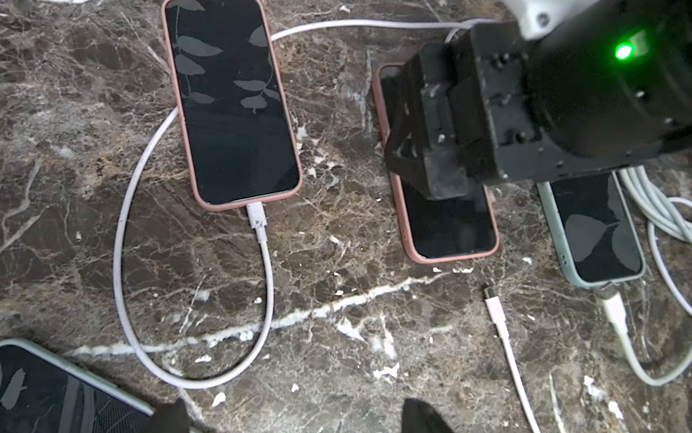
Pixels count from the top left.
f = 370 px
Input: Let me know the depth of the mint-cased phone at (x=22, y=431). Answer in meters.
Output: Roughly 0.162 meters
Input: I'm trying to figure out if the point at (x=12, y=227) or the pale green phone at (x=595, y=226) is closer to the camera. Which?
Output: The point at (x=12, y=227)
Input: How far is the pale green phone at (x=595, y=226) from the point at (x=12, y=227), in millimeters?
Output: Roughly 413 millimeters
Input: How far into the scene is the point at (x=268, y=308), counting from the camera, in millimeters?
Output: Roughly 225 millimeters
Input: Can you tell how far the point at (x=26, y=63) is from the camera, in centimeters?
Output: Roughly 21.1 centimeters
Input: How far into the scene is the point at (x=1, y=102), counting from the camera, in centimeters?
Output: Roughly 20.0 centimeters
